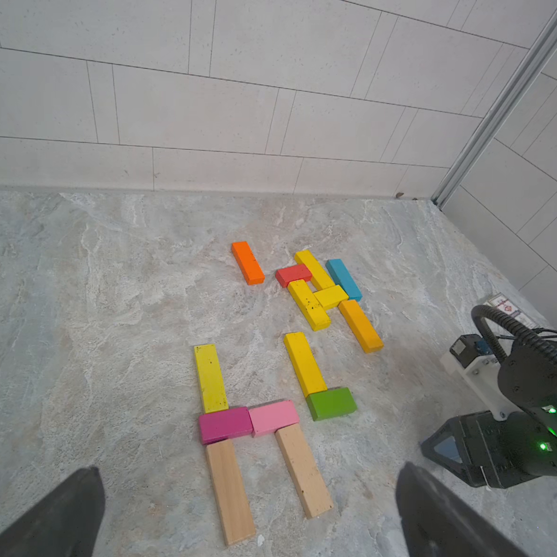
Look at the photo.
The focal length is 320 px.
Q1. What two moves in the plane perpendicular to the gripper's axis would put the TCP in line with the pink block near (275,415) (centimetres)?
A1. Right by 2.9 centimetres and down by 20.4 centimetres

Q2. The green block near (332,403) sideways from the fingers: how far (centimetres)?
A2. Right by 10.5 centimetres

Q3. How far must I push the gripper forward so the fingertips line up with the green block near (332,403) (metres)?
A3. About 0.246 metres

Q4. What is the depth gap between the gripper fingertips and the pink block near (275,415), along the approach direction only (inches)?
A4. About 8.7 inches

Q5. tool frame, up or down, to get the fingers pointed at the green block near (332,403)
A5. Down

